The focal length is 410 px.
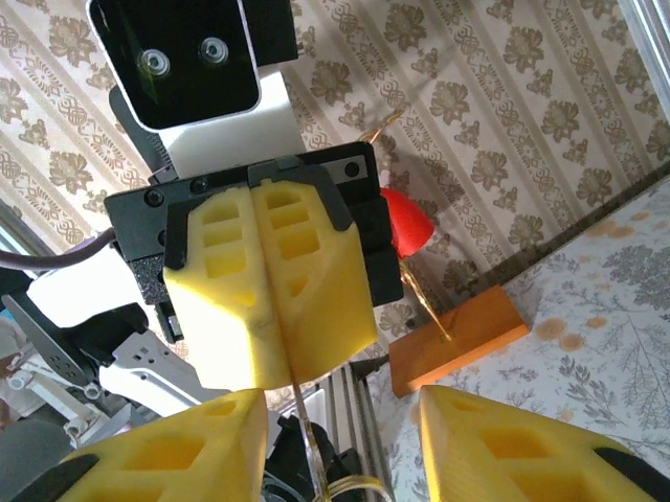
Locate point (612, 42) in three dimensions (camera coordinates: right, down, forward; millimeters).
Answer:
(447, -339, 657)

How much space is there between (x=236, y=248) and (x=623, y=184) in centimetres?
82.9

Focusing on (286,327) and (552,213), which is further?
(552,213)

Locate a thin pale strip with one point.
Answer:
(311, 450)

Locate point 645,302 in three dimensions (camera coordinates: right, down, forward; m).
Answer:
(0.362, 0.061, 0.476)

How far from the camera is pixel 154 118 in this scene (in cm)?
13.3

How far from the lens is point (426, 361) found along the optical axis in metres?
0.613

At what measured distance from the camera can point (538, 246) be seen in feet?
2.452

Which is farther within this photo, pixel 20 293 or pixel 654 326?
pixel 654 326

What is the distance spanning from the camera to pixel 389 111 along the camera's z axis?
26.28 inches

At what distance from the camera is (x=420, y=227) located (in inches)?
23.88

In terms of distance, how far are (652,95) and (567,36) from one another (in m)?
0.186

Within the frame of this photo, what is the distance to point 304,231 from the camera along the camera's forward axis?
4.26 inches

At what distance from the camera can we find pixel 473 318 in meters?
0.625

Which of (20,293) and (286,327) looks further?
(20,293)

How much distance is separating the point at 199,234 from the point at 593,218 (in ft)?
2.641

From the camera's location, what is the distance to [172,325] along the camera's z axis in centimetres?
16.9

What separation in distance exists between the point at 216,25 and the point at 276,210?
2.37 inches
